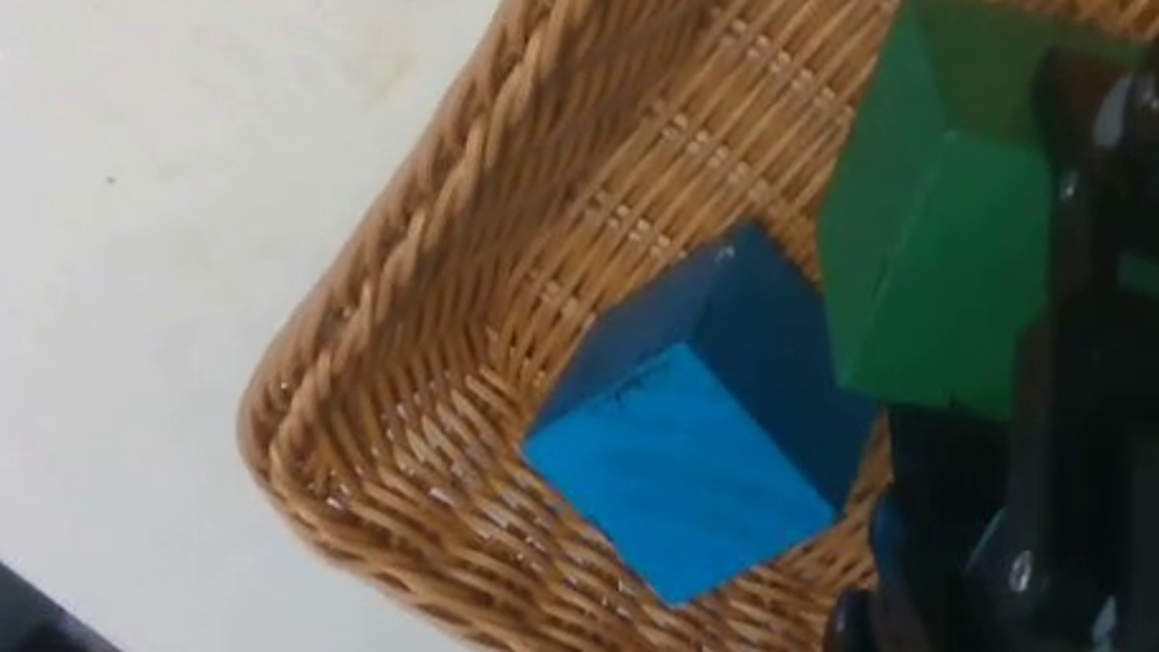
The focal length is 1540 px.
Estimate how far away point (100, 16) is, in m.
0.357
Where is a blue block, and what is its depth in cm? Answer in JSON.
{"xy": [701, 430], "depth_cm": 29.8}
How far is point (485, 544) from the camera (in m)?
0.366
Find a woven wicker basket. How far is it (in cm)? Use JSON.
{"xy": [655, 92], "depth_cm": 31.8}
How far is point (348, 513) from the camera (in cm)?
35.0
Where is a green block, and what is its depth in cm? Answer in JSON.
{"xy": [937, 211], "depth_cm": 22.9}
